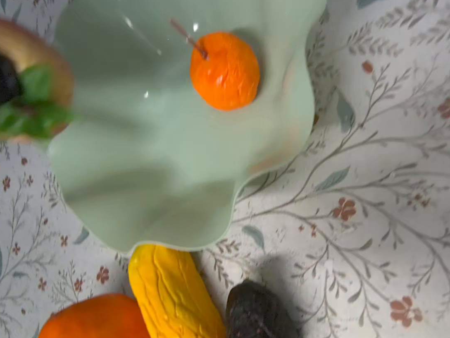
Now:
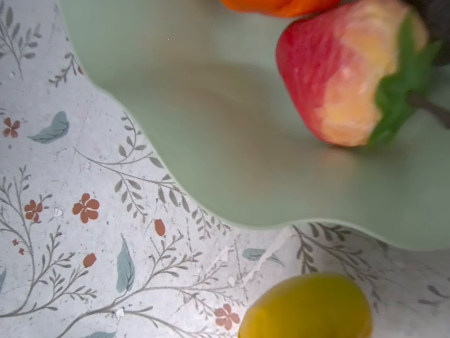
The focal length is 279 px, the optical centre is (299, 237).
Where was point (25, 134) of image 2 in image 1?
[71, 242]
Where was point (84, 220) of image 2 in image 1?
[102, 282]
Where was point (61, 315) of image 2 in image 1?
out of view
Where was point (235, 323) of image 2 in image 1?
hidden
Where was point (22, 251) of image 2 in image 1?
hidden
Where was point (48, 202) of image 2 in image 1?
[85, 277]
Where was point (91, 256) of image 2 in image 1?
hidden
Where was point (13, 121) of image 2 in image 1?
[65, 236]
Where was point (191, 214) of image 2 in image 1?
hidden
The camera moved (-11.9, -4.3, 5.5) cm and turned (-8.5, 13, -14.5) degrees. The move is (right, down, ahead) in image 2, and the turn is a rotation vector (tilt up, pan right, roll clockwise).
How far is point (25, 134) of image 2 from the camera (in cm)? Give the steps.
In image 1: (71, 242)
Lens distortion: small, but non-square pixels can throw off triangulation
Depth ≈ 17.1 cm
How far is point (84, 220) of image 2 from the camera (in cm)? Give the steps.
In image 1: (102, 282)
Lens distortion: small
With the camera's turn undone = (102, 282) rotated by (8.5, -13, 14.5) degrees = (-14, 175)
Disparity in x = -14 − 84 = -98 px
Pixels from centre = -14 − 299 = -313 px
Depth = (focal length × move right − pixels from centre × move ahead) / disparity = (279 × (-11.9) − (-313) × 5.5) / (-98) = (-3320.1 − (-1721.5)) / (-98) = -1598.6 / (-98) = 16.3 cm
